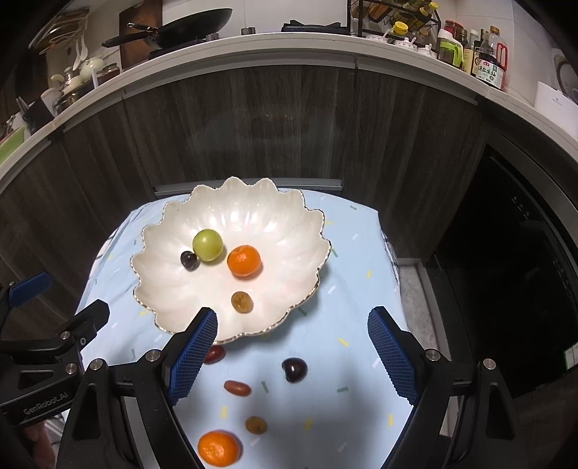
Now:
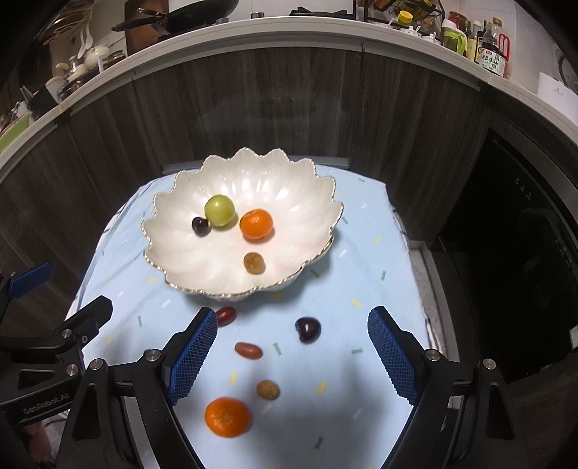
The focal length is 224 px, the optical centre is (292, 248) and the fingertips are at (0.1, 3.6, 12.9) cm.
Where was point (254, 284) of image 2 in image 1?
[241, 327]
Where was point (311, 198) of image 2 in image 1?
[300, 232]
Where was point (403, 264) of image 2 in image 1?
[393, 300]
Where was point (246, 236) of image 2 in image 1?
[234, 273]
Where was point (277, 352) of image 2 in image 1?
[265, 390]
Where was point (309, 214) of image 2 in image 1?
[298, 249]
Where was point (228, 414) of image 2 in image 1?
[220, 446]
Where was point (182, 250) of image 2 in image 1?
[172, 285]
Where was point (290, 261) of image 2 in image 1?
[278, 301]
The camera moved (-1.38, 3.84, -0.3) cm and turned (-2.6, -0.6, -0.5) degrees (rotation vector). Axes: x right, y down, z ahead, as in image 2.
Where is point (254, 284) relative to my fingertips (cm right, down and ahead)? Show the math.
In image 1: (241, 327)
Lens distortion: too large to triangulate
Estimated depth ≈ 27.3 cm
Right of the camera = (x − centre x) × depth / focal length = (254 − 292) × 27.3 / 224 = -4.6 cm
Down from the camera = (y − centre y) × depth / focal length = (284 − 248) × 27.3 / 224 = 4.4 cm
Offset = (right, down, depth) − fingertips = (-4.6, 4.4, 27.3) − (0.1, 3.6, 12.9) = (-4.7, 0.8, 14.4) cm
Would closing now pinch that exact spot? no
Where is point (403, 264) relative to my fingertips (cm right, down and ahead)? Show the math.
In image 1: (393, 300)
Lens distortion: too large to triangulate
Estimated depth ≈ 29.2 cm
Right of the camera ≈ 16.0 cm
Down from the camera ≈ 2.4 cm
Offset = (right, down, depth) − fingertips = (16.0, 2.4, 29.2) − (0.1, 3.6, 12.9) = (15.9, -1.2, 16.3) cm
Would closing now pinch that exact spot? no
